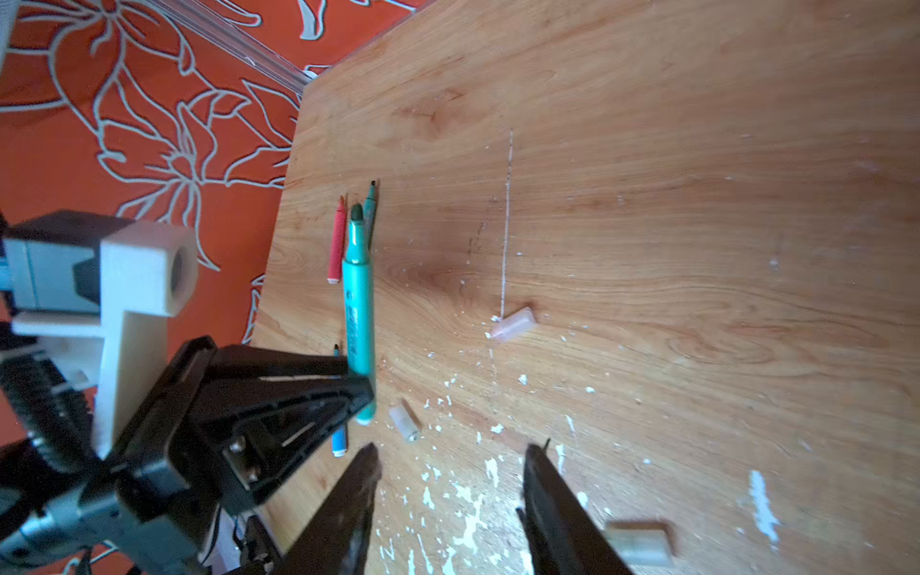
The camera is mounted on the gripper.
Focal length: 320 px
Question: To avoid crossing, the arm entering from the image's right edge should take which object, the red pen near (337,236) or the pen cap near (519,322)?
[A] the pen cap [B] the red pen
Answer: A

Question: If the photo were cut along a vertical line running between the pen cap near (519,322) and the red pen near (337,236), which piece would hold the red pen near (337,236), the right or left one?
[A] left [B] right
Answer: A

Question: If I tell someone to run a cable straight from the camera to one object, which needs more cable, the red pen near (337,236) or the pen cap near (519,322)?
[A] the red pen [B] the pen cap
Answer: A

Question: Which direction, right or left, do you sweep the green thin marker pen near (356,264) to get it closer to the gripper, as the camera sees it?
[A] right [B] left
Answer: A

